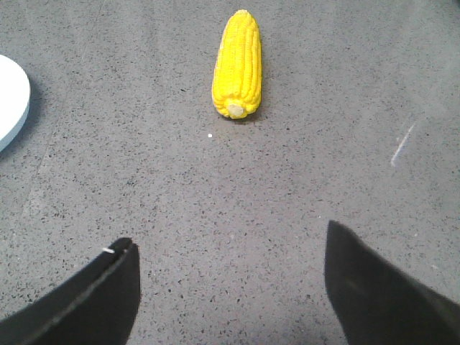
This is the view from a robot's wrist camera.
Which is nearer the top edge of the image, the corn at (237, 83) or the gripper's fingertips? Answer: the corn at (237, 83)
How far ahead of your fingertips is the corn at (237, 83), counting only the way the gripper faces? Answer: 25.6 centimeters
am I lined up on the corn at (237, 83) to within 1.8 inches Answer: yes
